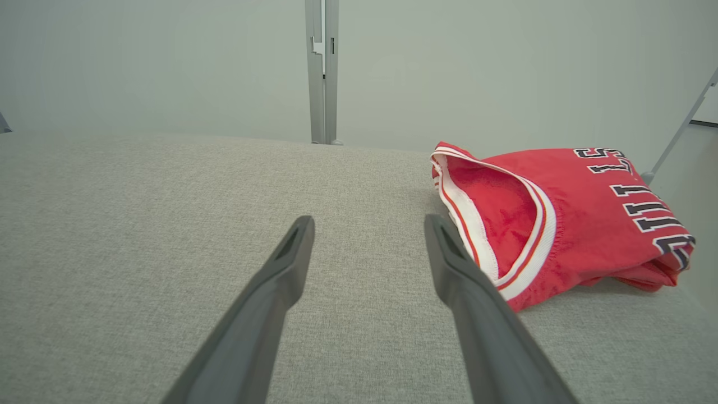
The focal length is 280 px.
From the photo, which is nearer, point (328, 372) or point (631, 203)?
point (328, 372)

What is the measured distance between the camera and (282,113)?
713 millimetres

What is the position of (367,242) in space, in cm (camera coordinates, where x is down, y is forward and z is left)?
(3.8, 25.5, -0.9)

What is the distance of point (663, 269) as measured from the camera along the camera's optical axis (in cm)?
22.5

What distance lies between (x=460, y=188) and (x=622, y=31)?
69.6cm

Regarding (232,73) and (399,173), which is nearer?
(399,173)

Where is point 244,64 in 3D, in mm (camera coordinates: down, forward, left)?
(-324, 650, 267)

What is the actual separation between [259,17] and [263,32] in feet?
0.101

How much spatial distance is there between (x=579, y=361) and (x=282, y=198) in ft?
0.935

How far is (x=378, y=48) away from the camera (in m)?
0.628

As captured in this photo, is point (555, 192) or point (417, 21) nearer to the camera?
point (555, 192)

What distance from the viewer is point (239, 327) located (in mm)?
64

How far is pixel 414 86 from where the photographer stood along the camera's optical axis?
0.668 metres

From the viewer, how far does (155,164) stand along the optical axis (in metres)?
0.343

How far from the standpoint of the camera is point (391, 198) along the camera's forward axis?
31.3cm

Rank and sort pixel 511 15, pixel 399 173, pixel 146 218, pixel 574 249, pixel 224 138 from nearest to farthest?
pixel 574 249, pixel 146 218, pixel 399 173, pixel 224 138, pixel 511 15

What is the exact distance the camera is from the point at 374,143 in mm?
752

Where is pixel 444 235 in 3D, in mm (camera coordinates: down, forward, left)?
(12, 96, -30)

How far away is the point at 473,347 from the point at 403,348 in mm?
134

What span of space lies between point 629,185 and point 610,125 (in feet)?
2.195

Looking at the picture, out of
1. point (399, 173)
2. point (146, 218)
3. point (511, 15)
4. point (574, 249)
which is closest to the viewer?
point (574, 249)

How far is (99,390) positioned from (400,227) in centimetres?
24.6

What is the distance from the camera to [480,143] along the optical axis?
74.0 cm
